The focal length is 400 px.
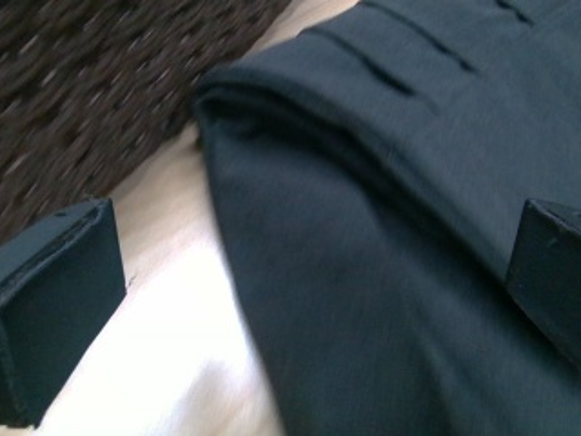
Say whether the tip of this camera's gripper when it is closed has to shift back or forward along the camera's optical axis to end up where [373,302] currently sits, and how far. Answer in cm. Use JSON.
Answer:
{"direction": "forward", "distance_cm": 5.6}

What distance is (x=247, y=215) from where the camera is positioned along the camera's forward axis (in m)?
0.188

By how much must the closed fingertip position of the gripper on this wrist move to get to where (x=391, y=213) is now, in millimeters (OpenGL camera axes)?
(40, 4, -82)

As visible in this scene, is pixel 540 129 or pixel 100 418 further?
pixel 540 129

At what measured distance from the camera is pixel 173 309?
0.165 m

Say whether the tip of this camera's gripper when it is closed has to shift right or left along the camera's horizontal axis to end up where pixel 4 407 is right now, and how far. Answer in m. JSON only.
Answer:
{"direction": "left", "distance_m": 0.053}

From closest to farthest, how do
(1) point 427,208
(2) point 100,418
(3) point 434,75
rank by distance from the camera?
(2) point 100,418 < (1) point 427,208 < (3) point 434,75

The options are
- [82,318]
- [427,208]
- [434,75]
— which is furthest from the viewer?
[434,75]

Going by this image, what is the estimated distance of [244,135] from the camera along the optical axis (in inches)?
8.27

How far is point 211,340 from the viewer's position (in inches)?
6.32

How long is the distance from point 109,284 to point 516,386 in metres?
0.154

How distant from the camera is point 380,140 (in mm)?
196

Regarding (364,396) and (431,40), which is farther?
(431,40)

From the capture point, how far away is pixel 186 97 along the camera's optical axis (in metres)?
0.207

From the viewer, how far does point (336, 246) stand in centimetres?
17.8

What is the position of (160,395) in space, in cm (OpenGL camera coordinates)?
(-5.0, -6.7, -14.9)

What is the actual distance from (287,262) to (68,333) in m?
0.115

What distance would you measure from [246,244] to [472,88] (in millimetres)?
160

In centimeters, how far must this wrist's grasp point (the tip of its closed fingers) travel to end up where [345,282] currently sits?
6.7

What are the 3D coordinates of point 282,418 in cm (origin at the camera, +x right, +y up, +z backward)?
(-0.3, -7.8, -15.3)

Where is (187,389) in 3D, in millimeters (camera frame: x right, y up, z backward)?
(-40, -66, -151)

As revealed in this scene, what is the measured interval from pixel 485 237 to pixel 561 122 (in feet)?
0.328

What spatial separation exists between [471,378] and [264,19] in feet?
0.720

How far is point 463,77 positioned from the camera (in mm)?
231

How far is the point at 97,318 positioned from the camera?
0.079 metres

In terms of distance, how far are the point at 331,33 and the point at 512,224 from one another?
0.485ft

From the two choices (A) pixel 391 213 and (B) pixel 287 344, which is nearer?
(B) pixel 287 344
